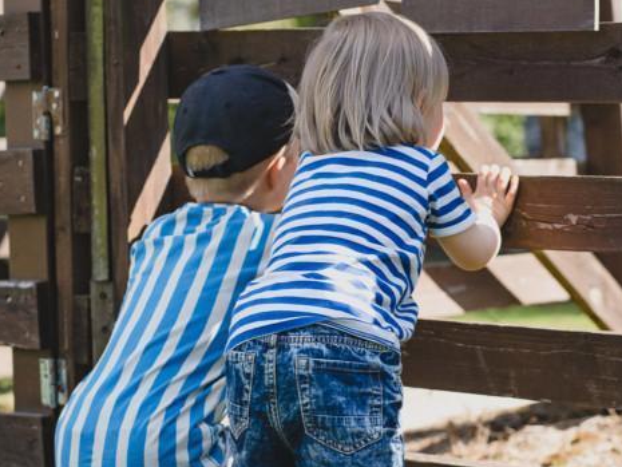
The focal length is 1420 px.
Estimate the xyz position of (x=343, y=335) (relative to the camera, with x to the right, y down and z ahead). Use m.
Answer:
(0.07, 0.22, 3.01)

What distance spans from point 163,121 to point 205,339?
0.91 meters

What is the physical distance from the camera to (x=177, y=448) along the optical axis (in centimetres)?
342

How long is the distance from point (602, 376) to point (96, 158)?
1.59 m

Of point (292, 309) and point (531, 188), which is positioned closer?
point (292, 309)

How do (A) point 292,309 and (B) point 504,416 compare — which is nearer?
(A) point 292,309

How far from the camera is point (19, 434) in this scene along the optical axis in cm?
430

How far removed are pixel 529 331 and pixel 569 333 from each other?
0.40 feet

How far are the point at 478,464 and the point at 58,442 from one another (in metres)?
1.12

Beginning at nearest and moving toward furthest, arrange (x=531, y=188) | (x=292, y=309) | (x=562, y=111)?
(x=292, y=309) < (x=531, y=188) < (x=562, y=111)

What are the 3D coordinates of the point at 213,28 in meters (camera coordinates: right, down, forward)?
(-0.27, -0.57, 4.02)

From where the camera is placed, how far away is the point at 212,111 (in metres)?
3.35

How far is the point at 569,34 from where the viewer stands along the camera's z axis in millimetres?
3556

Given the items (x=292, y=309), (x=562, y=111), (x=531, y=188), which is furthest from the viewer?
(x=562, y=111)

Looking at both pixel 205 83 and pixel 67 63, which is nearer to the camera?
pixel 205 83

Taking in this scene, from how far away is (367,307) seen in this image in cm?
303

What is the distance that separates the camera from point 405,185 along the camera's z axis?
313cm

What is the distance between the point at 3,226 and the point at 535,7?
172 inches

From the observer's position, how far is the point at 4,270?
7.43 meters

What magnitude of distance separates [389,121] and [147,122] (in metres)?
1.16

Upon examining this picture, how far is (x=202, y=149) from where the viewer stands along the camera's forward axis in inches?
134

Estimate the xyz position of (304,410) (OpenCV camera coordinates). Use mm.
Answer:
(-14, 376, 3012)

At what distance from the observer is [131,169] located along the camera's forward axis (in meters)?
4.09
